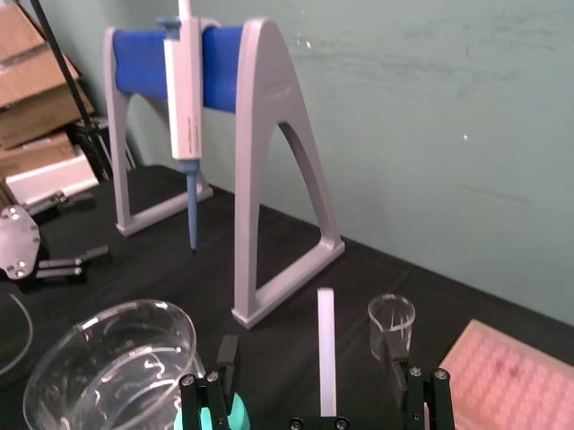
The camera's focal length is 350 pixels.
**Question:** How far off is the spot at (58, 402) from whoever took this picture? Use a full sentence.
**Answer:** From the lens, the spot at (58, 402) is about 20.9 cm away.

**Question:** Can you tell me whether the spot at (501, 399) or the spot at (407, 31) is closer to the camera? Use a full sentence.
**Answer:** Between the spot at (501, 399) and the spot at (407, 31), the lens is nearest to the spot at (501, 399).

**Question:** How far away does the spot at (244, 203) sit from the point where this was shot? Use a full sentence.
**Answer:** The z-distance from the camera to the spot at (244, 203) is 31.6 cm.

**Question:** Between the spot at (155, 221) and the spot at (179, 28), which is at greater depth? Use a full sentence.
**Answer:** In terms of distance to the camera, between the spot at (155, 221) and the spot at (179, 28) the larger belongs to the spot at (155, 221).

**Question:** How far away from the viewer does the spot at (239, 307) sit? Use a full sentence.
**Answer:** The camera sees the spot at (239, 307) at a depth of 36.6 cm.

**Question:** Give me the direct distance from the spot at (239, 307) to the spot at (179, 28). Use a full sentence.
**Answer:** The estimated distance from the spot at (179, 28) to the spot at (239, 307) is 26.5 cm.

**Question:** I'm wondering how far the spot at (244, 203) is from the spot at (501, 399). Use a full sentence.
**Answer:** The actual distance between the spot at (501, 399) and the spot at (244, 203) is close to 24.0 cm.

